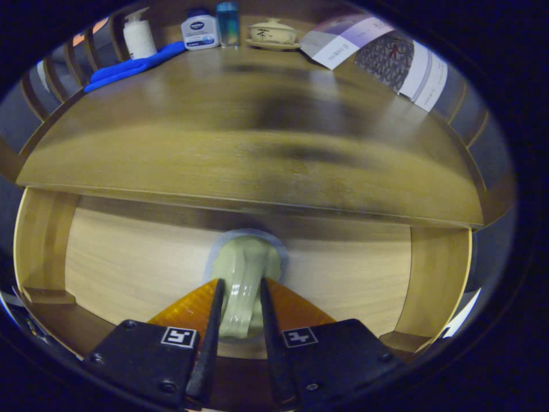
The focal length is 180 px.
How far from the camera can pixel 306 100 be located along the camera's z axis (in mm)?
107

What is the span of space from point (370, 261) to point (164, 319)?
20.6 cm

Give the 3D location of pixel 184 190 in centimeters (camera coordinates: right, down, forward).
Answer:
(-3.6, -0.7, 6.7)

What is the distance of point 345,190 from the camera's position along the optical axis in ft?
0.25

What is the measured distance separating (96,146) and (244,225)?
0.15 meters

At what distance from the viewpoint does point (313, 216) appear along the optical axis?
0.252 ft

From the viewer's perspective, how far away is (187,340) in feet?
0.15

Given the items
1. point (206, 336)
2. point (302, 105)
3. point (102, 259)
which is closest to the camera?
point (206, 336)

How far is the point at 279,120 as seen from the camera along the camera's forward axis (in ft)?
0.30

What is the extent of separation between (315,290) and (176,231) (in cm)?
15.8

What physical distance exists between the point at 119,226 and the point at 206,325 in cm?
17.6

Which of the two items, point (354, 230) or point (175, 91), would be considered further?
point (354, 230)

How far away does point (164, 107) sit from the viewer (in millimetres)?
90

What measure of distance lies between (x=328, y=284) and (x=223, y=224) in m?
0.13

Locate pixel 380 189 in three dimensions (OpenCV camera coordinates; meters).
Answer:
(0.054, -0.010, 0.081)

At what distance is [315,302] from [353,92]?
9.34 inches

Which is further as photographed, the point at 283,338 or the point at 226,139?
the point at 226,139

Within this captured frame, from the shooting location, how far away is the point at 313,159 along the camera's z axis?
3.22 inches

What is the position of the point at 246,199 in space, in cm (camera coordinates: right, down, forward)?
(-1.1, -0.3, 6.9)

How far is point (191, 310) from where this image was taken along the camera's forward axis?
0.258 ft

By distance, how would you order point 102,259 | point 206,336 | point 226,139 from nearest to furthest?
point 206,336 → point 226,139 → point 102,259

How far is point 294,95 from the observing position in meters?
0.11

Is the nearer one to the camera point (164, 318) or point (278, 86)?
point (164, 318)
